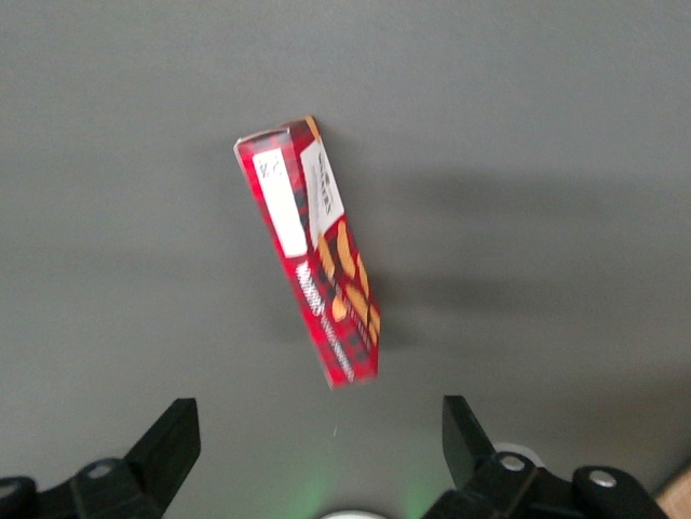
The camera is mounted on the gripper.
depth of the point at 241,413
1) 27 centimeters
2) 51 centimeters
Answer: 2) 51 centimeters
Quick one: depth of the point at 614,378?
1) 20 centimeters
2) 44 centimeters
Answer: 2) 44 centimeters
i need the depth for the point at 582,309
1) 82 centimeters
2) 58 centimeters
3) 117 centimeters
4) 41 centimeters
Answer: 4) 41 centimeters
